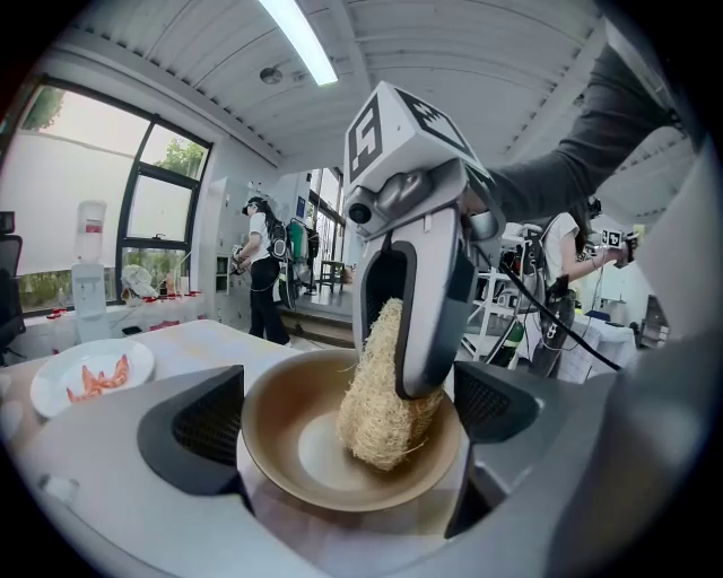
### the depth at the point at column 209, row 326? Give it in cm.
24 centimeters

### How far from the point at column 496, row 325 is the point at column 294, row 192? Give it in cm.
446 centimeters

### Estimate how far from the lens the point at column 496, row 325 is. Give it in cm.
213 centimeters

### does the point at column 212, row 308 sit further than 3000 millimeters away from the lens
Nope

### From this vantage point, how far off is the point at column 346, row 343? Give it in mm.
1875 millimeters

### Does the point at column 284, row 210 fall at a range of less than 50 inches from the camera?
Nope

